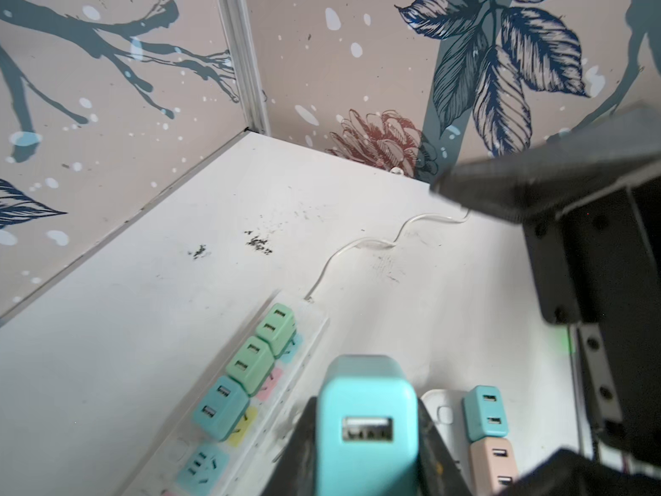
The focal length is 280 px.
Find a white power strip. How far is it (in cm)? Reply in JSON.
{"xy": [153, 481], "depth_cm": 25.6}
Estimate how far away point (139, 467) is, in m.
0.285
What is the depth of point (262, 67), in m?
0.647
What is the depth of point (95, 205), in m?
0.467
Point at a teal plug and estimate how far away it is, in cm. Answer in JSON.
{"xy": [367, 430], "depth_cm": 7.0}
